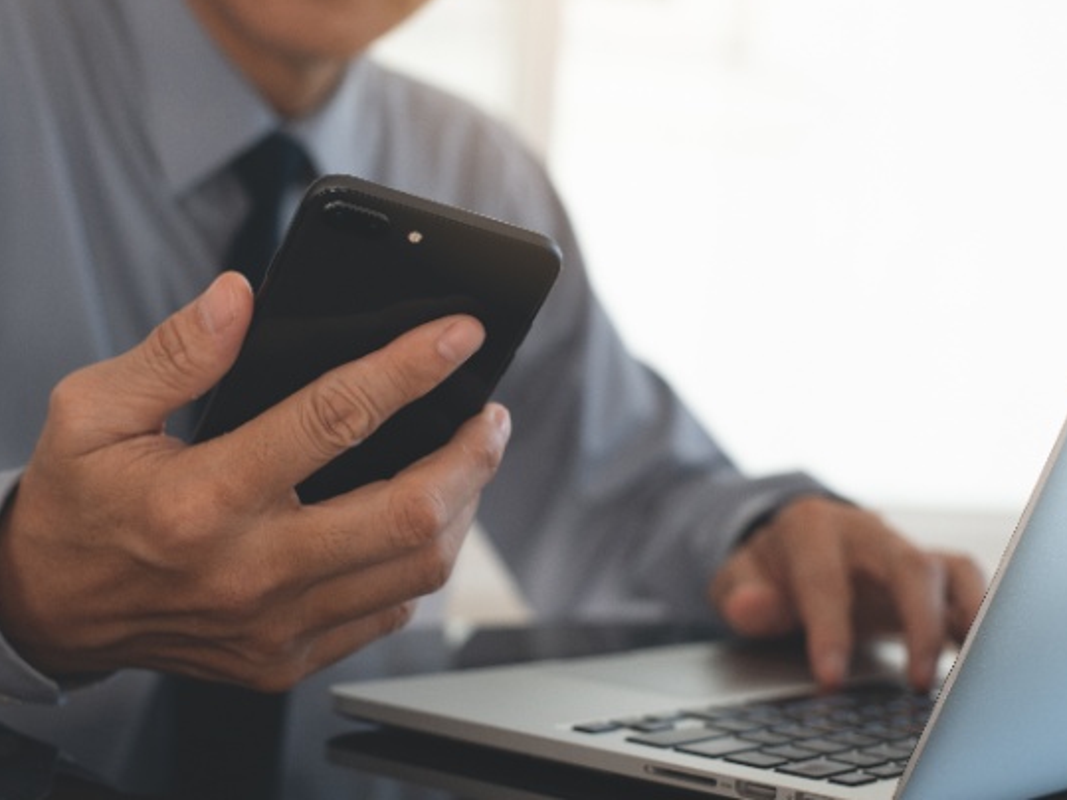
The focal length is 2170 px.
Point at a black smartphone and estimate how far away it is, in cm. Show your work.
Pixel: (371, 305)
Endpoints: (196, 436), (525, 230)
Size in pixels = sqrt((525 - 196)^2 + (436 - 230)^2) = 388 px
Real size ≈ 13.2 cm
Depth = focal length * real size / size in pixels = 2170 * 13.2 / 388 = 73.8 cm
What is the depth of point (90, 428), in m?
0.716
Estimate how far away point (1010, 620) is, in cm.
62.1
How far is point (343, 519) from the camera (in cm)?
73.5
